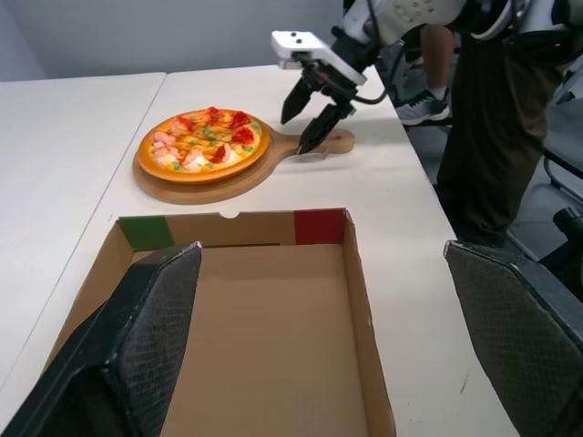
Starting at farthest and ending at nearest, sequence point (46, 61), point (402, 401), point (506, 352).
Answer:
point (46, 61) > point (402, 401) > point (506, 352)

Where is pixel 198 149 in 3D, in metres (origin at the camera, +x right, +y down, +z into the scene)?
(-0.114, -0.085, 0.435)

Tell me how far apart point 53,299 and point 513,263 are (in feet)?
1.217

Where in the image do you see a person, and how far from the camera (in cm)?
(492, 119), 87.0 cm

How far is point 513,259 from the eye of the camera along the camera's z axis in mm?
75

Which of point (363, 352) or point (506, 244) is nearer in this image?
point (363, 352)

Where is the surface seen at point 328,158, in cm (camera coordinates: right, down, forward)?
(4.6, -7.8, 45.8)

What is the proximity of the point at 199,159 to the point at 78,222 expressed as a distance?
15.2cm

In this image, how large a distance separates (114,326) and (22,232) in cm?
42.6

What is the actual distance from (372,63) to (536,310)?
393mm

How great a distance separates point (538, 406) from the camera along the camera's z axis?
0.064 metres

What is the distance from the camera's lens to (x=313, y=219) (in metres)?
0.328

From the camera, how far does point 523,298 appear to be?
68mm

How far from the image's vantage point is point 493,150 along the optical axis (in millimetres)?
915

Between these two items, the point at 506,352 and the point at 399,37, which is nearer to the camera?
the point at 506,352

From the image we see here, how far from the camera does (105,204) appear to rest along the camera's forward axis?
16.55 inches

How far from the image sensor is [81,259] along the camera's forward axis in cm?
36.0

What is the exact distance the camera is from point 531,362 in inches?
2.60
